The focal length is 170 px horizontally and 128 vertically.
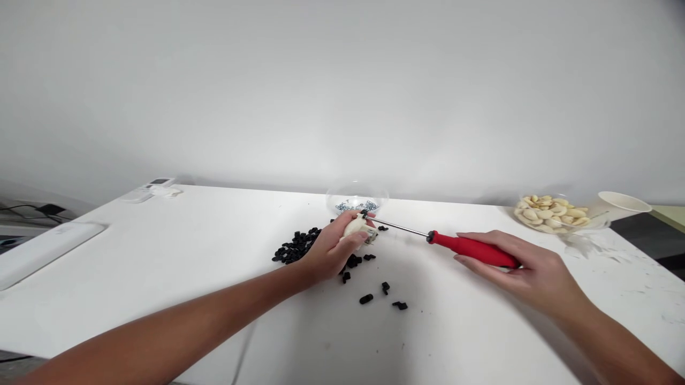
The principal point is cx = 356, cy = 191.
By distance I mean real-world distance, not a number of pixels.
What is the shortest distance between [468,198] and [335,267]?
1.563ft

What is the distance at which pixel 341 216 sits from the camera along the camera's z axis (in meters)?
0.272

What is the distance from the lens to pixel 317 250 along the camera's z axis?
23.9cm

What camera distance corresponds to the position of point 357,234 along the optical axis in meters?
0.236

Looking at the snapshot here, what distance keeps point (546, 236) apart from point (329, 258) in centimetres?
44.7

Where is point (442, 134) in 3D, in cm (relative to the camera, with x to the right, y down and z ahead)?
(25.1, -22.1, 49.1)

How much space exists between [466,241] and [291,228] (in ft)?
1.038

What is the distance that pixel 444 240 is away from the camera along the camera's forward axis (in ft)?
0.777

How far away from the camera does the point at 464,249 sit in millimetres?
232

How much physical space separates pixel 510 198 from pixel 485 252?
41.9 centimetres

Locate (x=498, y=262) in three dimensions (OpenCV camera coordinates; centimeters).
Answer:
(18.6, 12.6, 22.1)

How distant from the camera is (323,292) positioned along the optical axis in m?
0.262

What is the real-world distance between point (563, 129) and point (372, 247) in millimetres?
651

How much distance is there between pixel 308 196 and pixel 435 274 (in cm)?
35.6

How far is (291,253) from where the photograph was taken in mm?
312

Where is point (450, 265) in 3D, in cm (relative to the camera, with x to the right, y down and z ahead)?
(16.7, 17.6, 29.9)

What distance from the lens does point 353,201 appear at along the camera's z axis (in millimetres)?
429

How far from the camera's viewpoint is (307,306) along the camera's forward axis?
0.799 feet
